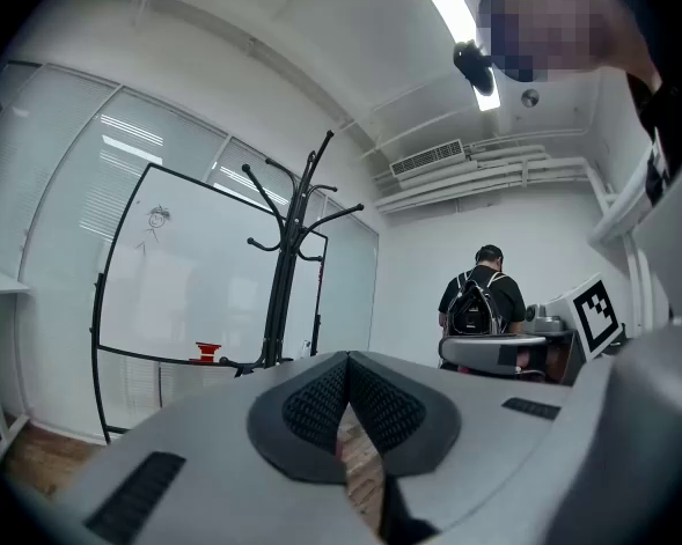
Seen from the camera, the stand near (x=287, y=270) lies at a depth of 0.5m.
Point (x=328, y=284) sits 1.8m from the camera.
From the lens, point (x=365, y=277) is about 2.3m away.
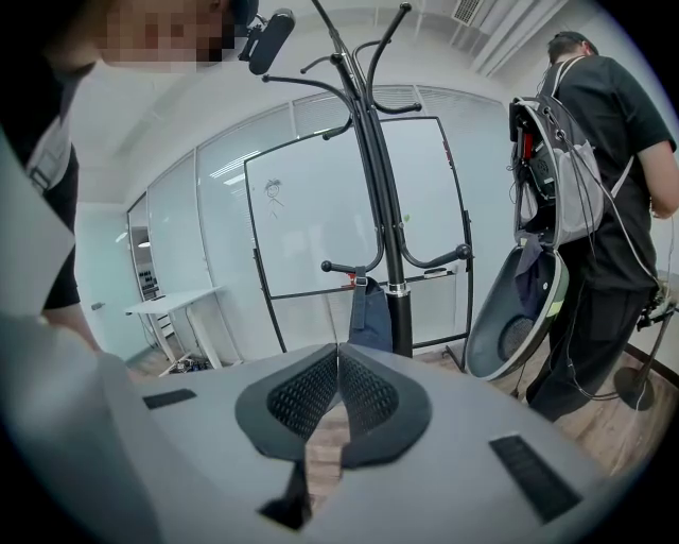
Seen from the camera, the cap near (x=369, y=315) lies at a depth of 0.3m.
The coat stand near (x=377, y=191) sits 0.3m from the camera.
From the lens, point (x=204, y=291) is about 1.2m away.
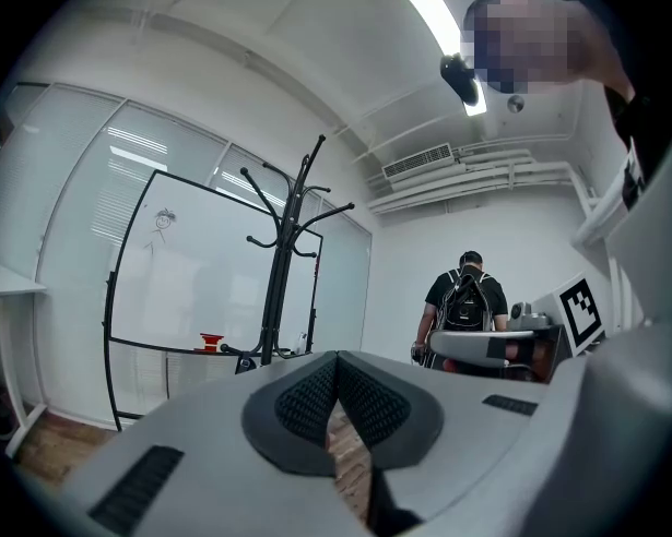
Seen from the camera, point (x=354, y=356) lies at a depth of 0.1m.
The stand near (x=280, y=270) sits 0.5m from the camera.
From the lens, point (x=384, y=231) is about 2.6m away.
